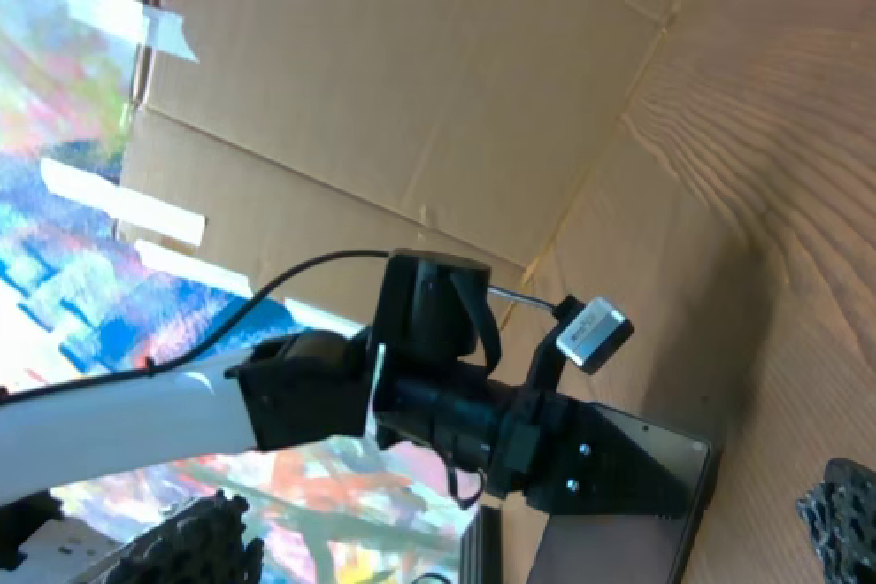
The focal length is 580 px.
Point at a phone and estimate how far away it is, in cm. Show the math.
Position in the image: (611, 558)
Edges: (550, 518), (684, 564)
Span in the image = √((684 − 550)² + (564 − 518)²) = 142 px
True span ≈ 8.3 cm
Distance = focal length × true span ÷ span in the image = 580 × 8.3 ÷ 142 = 33.9 cm
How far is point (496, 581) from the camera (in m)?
0.549
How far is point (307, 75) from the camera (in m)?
0.759
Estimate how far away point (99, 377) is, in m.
0.354
